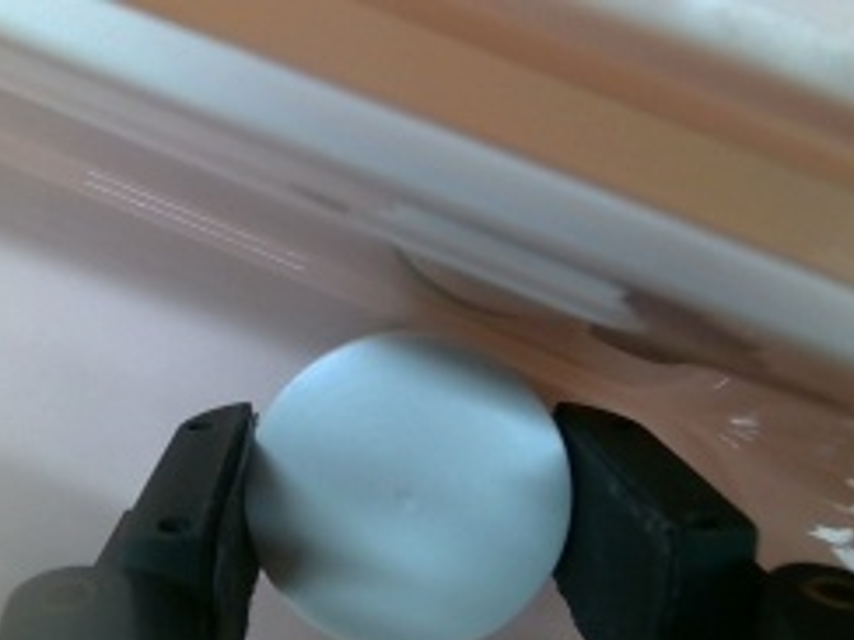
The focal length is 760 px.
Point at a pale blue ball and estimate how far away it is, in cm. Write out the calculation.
Location: (407, 491)
Edges: (249, 470), (567, 523)
Apparent size = √((567 - 249)² + (523 - 470)²) = 322 px
Actual size ≈ 3.8 cm
Depth = focal length × actual size / apparent size = 760 × 3.8 / 322 = 9.0 cm
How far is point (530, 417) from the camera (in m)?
0.088
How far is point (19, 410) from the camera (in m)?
0.170
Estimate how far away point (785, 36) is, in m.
0.149
